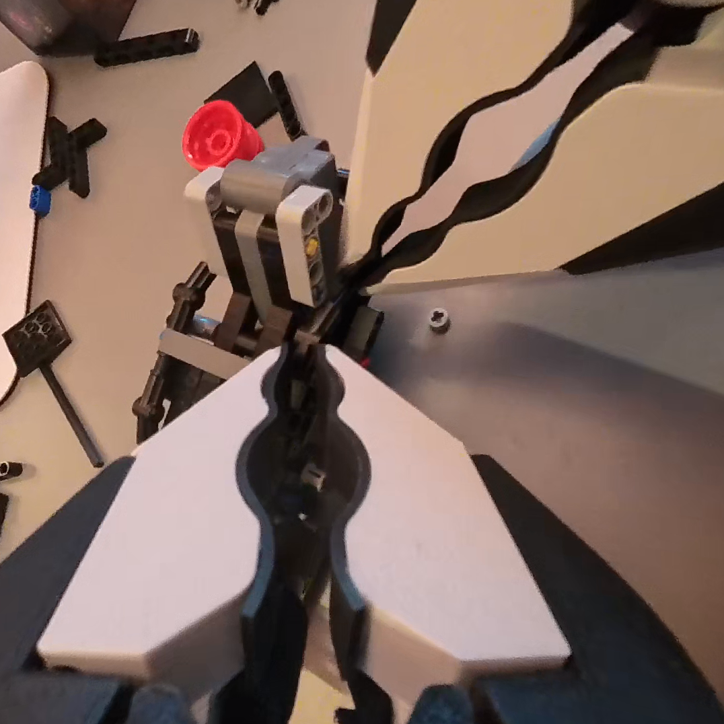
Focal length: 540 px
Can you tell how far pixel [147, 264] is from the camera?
Approx. 26.4 centimeters.

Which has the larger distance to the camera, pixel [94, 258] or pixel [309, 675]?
Pixel [94, 258].

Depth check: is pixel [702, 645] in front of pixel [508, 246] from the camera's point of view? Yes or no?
No.

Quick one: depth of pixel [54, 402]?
Approx. 26.3 centimeters.

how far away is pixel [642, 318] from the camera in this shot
Approx. 18.5 centimeters.

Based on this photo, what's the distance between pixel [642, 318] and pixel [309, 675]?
Approx. 16.6 centimeters.

